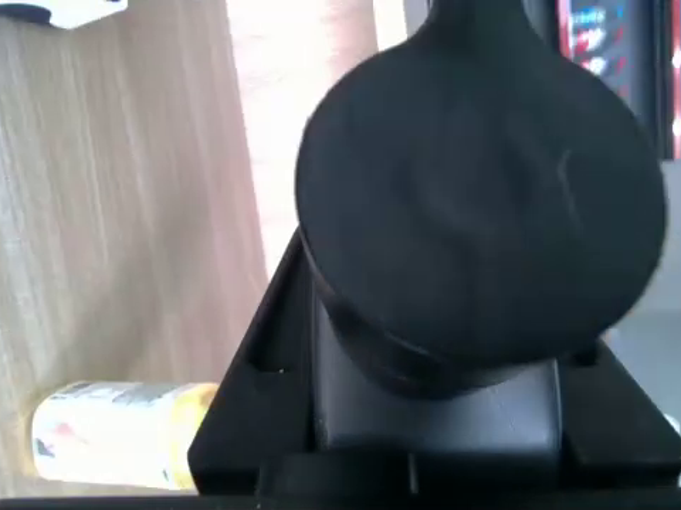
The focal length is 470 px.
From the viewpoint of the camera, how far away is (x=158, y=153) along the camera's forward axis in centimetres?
42.4

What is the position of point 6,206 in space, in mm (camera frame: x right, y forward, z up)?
(-211, 300, 31)

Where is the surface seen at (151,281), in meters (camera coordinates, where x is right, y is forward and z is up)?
(-0.164, 0.408, -0.022)

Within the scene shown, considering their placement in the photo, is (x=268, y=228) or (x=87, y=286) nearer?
(x=87, y=286)

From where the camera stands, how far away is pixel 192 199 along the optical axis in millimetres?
462

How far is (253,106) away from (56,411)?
37.0cm

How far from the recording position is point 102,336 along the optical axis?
14.11 inches

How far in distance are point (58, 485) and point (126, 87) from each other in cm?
30.9

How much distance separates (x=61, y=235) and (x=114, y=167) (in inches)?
2.95

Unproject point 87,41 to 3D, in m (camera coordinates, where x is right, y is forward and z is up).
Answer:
(-0.196, 0.363, 0.166)

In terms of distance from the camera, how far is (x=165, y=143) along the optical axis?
434 mm

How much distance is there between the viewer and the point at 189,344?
1.461 feet

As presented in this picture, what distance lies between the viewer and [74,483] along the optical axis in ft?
1.091

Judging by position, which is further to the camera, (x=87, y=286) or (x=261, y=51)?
(x=261, y=51)

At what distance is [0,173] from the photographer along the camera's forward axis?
29.8cm

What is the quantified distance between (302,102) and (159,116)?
0.159 metres

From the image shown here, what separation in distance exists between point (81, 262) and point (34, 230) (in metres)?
0.040

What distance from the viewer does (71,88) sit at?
0.349 m

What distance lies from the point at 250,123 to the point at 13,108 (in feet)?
0.885

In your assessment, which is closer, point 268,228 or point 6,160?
point 6,160

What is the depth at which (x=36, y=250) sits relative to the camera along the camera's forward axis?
0.316 metres
